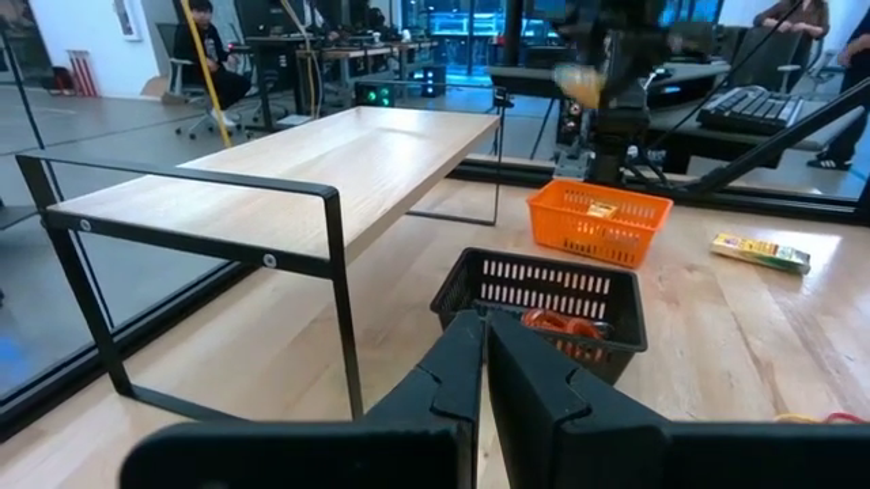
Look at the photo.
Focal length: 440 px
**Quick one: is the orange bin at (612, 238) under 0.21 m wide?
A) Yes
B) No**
A

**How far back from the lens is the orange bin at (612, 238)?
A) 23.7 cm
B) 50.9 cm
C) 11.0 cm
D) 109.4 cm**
B

